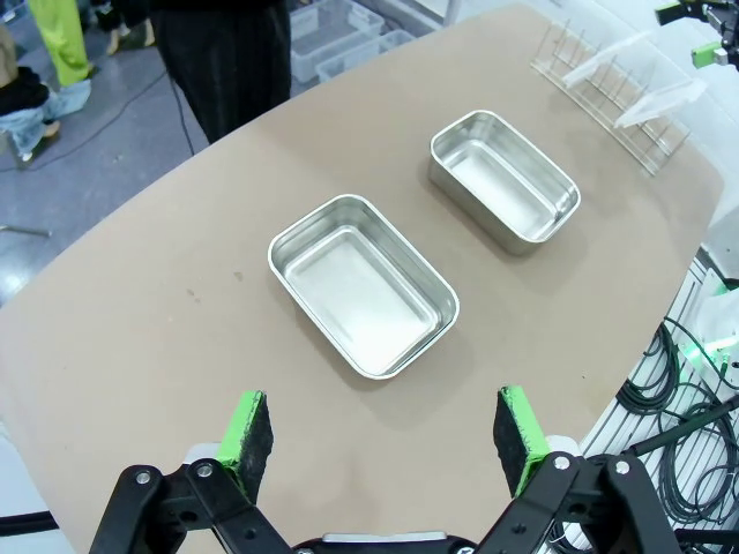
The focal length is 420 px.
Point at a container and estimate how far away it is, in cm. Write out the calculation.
Location: (378, 300)
Edge pixels: (304, 216), (422, 351)
Span in pixels = √((422 - 304)² + (351 - 216)²) = 179 px
Actual span ≈ 18.9 cm
Distance from the camera = focal length × actual span / span in pixels = 420 × 18.9 / 179 = 44.3 cm
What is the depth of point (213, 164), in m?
0.514
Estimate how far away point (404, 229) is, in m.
0.500
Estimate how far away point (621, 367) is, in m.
0.456
